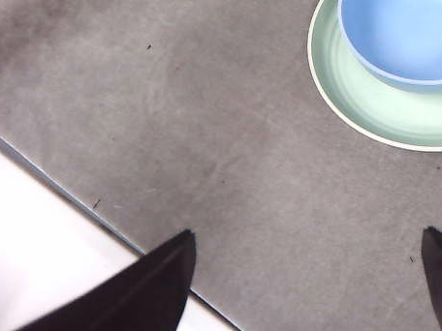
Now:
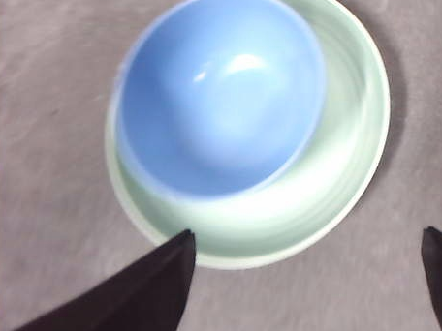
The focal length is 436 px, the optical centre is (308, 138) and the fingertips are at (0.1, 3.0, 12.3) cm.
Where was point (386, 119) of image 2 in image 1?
out of view
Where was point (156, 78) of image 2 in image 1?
out of view
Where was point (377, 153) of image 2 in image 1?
out of view
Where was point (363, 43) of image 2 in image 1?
out of view
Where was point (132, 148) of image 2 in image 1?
[342, 26]
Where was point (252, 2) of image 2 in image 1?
out of view
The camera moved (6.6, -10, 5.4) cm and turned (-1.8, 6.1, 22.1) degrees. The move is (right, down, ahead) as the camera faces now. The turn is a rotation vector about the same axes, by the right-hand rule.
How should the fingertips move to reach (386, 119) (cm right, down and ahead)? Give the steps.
Match in image 1: out of view, so can't triangulate
Depth by eye ≈ 27.8 cm
Right of the camera = (x − centre x) × depth ÷ focal length = (386 − 308) × 27.8 ÷ 436 = 5.0 cm
Down from the camera = (y − centre y) × depth ÷ focal length = (119 − 138) × 27.8 ÷ 436 = -1.2 cm
Offset = (right, down, depth) − fingertips = (5.0, -1.2, 27.8) − (0.1, 3.0, 12.3) = (4.9, -4.2, 15.5) cm
Would closing now pinch that exact spot? no
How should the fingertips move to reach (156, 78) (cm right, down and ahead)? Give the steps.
Match in image 1: out of view, so can't triangulate
Depth by eye ≈ 30.9 cm
Right of the camera = (x − centre x) × depth ÷ focal length = (156 − 308) × 30.9 ÷ 436 = -10.8 cm
Down from the camera = (y − centre y) × depth ÷ focal length = (78 − 138) × 30.9 ÷ 436 = -4.3 cm
Offset = (right, down, depth) − fingertips = (-10.8, -4.3, 30.9) − (0.1, 3.0, 12.3) = (-10.9, -7.3, 18.6) cm
Would closing now pinch that exact spot? no
